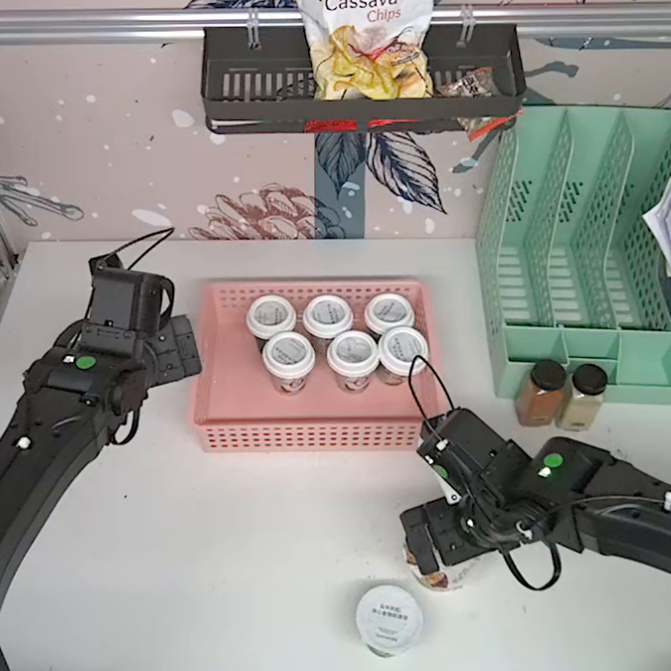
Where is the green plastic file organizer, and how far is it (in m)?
(573, 271), 1.198 m
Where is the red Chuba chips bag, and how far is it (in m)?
(370, 33), 0.859 m
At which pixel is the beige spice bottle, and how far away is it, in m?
(580, 407), 0.964 m
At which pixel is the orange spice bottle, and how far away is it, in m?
(543, 402), 0.959 m
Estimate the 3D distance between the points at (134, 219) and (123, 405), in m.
0.696
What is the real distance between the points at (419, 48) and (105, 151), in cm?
52.5
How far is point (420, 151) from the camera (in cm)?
115.9
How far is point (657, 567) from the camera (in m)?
0.535
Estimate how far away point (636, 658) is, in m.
0.812
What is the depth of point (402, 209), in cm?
124.0
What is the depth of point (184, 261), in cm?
122.9
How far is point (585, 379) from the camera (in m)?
0.973
